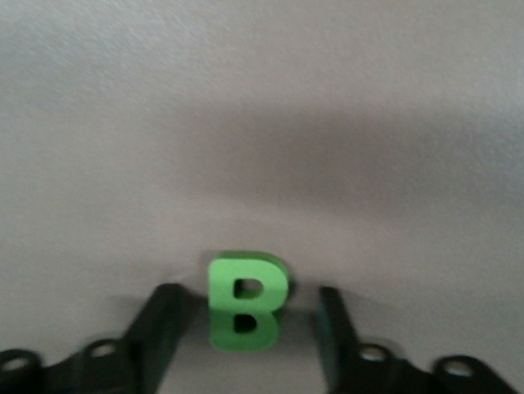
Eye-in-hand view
width across the green letter:
24 mm
